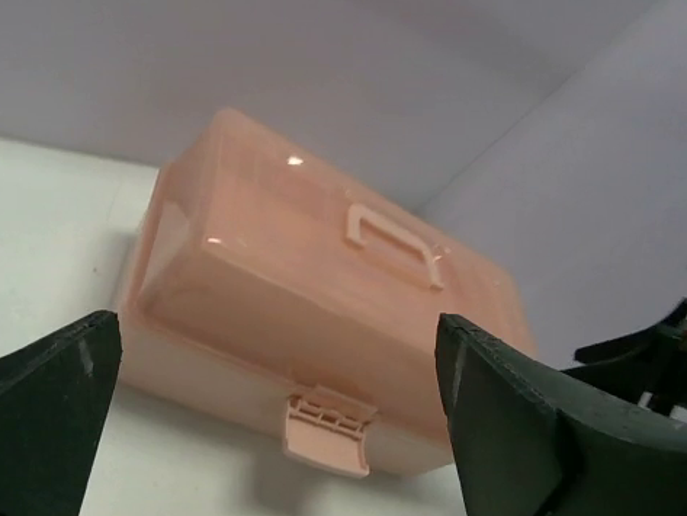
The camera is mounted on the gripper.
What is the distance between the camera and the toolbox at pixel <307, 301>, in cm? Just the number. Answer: 44
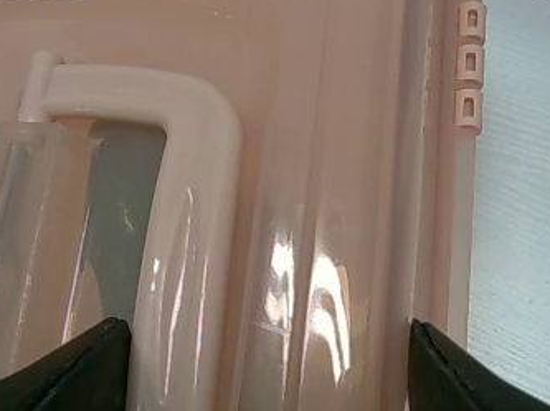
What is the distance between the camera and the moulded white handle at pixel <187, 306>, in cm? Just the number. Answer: 15
